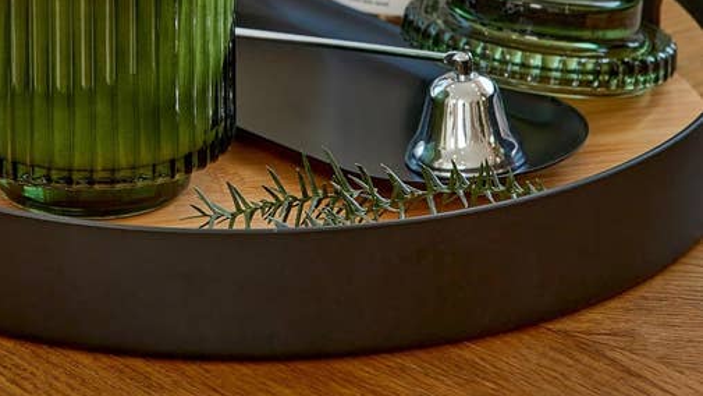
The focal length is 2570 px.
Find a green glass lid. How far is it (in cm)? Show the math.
Pixel: (544, 25)
Edges: (414, 0), (673, 50)
Size in pixels = sqrt((673 - 414)^2 + (50 - 0)^2) = 264 px
True size ≈ 9.2 cm
Depth = focal length * true size / size in pixels = 2570 * 9.2 / 264 = 89.6 cm
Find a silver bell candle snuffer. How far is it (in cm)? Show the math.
Pixel: (444, 115)
Edges: (235, 28), (522, 156)
Size in pixels = sqrt((522 - 235)^2 + (156 - 28)^2) = 314 px
True size ≈ 10.2 cm
Depth = focal length * true size / size in pixels = 2570 * 10.2 / 314 = 83.5 cm
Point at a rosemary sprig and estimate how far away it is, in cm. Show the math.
Pixel: (355, 198)
Edges: (194, 209), (539, 184)
Size in pixels = sqrt((539 - 194)^2 + (209 - 184)^2) = 346 px
True size ≈ 10.8 cm
Depth = focal length * true size / size in pixels = 2570 * 10.8 / 346 = 80.2 cm
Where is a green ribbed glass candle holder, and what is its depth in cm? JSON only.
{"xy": [92, 9], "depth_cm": 78.3}
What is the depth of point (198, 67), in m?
0.808
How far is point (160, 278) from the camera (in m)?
0.747
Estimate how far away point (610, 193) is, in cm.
76.7
